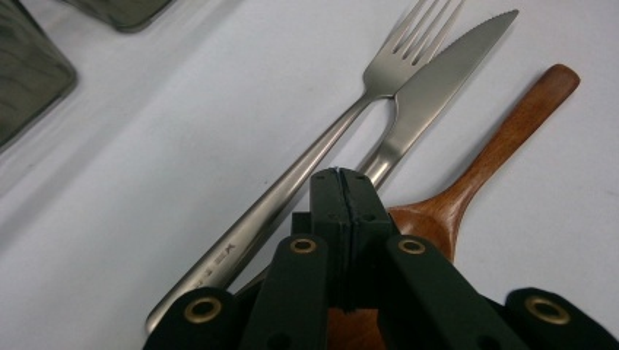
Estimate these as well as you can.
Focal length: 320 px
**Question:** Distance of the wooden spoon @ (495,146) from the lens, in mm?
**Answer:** 136 mm

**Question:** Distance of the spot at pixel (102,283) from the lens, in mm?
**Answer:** 109 mm

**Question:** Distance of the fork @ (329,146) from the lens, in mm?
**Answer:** 136 mm

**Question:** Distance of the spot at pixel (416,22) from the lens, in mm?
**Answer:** 172 mm

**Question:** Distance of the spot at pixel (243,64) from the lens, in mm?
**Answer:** 153 mm

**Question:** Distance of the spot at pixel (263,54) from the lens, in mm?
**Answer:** 156 mm

